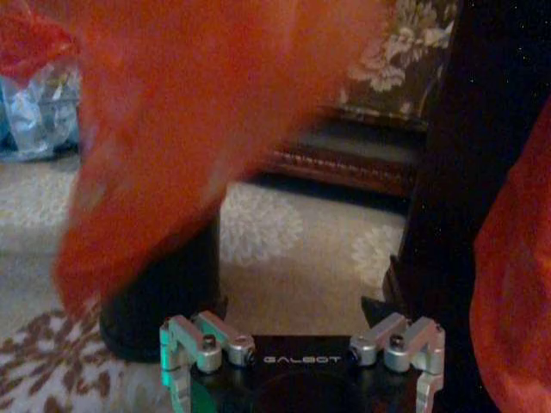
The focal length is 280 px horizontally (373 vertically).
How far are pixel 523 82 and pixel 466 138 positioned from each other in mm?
111

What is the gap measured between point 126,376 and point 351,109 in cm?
73.6

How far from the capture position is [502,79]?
0.515m

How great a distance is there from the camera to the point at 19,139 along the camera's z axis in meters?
0.992

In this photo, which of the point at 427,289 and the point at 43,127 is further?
the point at 43,127

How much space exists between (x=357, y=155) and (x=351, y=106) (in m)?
0.173

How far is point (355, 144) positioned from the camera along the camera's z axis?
0.951 meters

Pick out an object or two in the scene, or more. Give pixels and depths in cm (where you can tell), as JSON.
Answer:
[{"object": "bin", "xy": [164, 292], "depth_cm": 44.7}, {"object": "bag", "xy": [190, 129]}]

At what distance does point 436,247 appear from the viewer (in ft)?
2.034

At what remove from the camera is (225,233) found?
2.689 ft

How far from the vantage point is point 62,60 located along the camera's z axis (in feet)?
3.493

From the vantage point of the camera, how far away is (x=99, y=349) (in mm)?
478

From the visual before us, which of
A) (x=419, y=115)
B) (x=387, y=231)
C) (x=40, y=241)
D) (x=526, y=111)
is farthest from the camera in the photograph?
(x=387, y=231)

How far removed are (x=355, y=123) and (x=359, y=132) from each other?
0.026 m

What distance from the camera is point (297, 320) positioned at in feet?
1.933

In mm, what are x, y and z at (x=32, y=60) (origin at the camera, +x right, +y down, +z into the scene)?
(-918, -421, 1035)

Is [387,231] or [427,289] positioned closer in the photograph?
[427,289]

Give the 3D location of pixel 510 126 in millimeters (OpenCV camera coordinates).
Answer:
(445, -123, 532)
